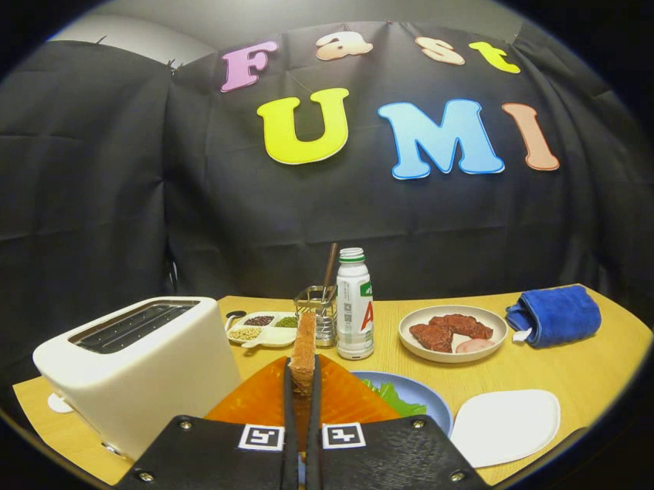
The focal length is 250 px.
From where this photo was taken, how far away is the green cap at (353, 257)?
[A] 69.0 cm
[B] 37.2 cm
[B]
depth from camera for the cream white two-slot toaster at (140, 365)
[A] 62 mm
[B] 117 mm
[B]
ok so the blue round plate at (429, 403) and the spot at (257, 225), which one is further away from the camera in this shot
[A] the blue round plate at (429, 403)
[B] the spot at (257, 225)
[B]
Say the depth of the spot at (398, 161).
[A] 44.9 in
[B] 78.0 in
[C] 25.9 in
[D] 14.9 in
[C]
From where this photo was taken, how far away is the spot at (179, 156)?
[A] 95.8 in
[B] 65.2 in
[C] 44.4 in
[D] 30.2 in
[D]
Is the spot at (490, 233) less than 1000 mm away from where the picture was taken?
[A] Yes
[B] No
[A]
